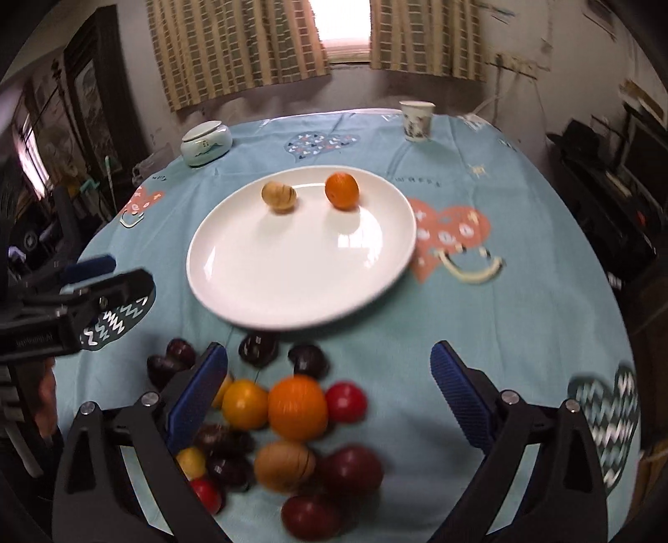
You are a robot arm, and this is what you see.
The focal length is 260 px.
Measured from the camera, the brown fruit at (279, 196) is 30.4 cm away.
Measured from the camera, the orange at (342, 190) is 29.1 cm away.
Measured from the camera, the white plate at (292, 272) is 26.1 cm away.
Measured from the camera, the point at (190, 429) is 6.7 cm away.
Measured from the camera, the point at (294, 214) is 32.4 cm away.
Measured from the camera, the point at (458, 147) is 42.4 cm away.
